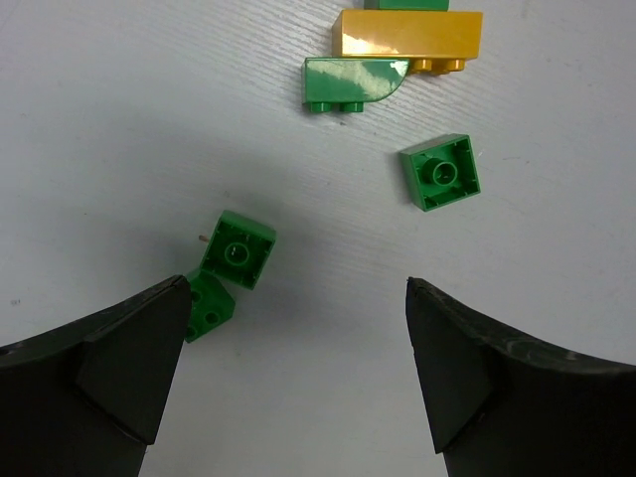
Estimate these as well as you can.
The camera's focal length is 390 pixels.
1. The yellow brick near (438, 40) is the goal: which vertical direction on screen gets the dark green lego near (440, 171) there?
up
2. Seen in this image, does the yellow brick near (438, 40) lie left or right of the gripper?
right
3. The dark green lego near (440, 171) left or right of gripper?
right
